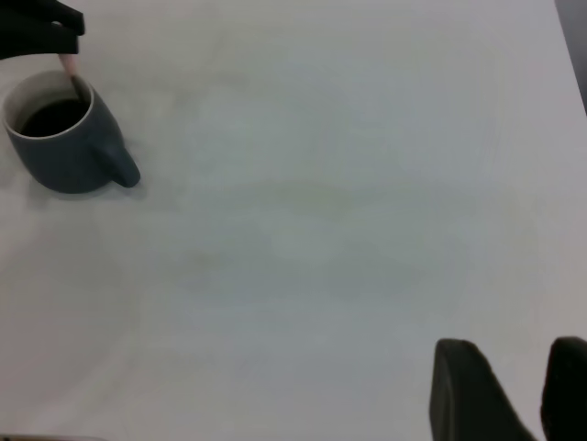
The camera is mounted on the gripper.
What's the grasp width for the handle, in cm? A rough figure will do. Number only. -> 3
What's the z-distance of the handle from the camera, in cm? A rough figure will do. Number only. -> 52
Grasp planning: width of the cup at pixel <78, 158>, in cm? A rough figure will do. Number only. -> 9
